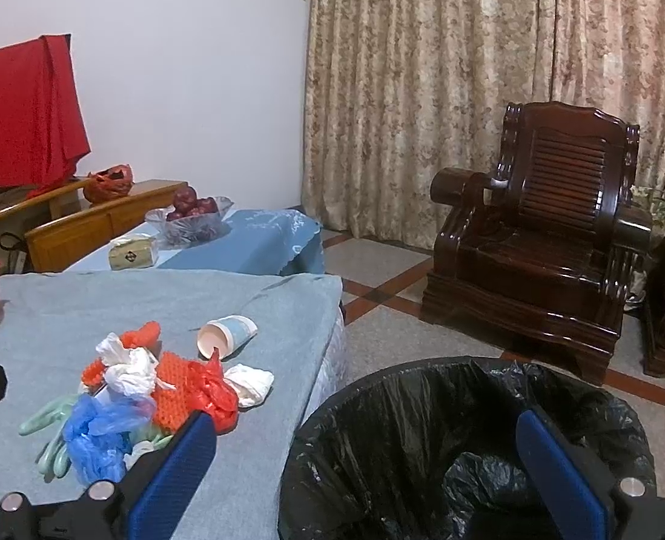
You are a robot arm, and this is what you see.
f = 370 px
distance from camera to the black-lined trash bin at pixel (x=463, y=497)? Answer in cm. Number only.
38.6
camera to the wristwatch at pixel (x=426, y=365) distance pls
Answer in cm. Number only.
not in view
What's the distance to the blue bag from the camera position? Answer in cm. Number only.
28.3
